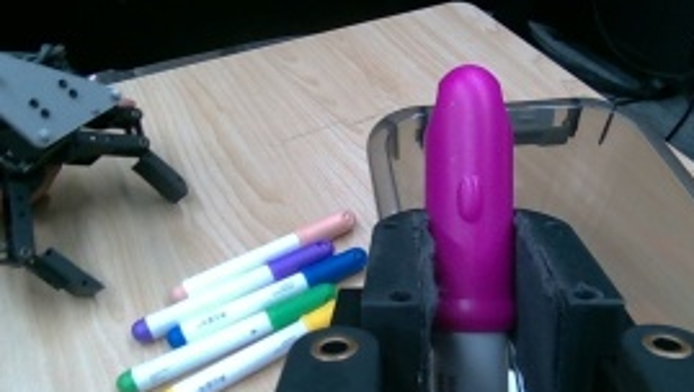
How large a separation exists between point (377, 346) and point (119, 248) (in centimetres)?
37.9

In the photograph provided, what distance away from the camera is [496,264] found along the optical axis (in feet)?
0.33

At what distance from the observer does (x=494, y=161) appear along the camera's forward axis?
0.356ft

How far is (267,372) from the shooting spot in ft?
1.12

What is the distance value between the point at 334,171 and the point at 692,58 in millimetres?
1516

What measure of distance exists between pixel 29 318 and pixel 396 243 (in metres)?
0.35

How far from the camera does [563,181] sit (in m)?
0.35

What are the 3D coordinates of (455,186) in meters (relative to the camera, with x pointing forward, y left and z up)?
(0.109, -0.021, 0.002)

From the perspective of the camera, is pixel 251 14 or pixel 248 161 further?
pixel 251 14

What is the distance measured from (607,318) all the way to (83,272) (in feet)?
1.17

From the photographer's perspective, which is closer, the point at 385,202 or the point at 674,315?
the point at 385,202

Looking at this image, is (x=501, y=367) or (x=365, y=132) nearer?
(x=501, y=367)

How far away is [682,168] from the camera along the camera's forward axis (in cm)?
27.5

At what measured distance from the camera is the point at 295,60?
1.923ft

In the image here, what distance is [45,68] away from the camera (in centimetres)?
33.6

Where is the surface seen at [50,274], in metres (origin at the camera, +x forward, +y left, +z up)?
(0.362, 0.177, -0.048)

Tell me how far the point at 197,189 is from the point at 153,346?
138 mm

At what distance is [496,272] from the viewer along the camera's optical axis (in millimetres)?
101

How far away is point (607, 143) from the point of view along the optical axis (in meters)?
0.32

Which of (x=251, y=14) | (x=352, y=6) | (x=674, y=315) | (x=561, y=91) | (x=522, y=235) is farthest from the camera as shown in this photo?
(x=352, y=6)

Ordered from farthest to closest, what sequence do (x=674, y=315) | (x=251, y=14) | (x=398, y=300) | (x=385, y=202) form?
(x=251, y=14) > (x=674, y=315) > (x=385, y=202) > (x=398, y=300)

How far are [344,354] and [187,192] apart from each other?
15.82 inches

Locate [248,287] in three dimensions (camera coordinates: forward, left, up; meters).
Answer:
(0.370, 0.061, -0.059)
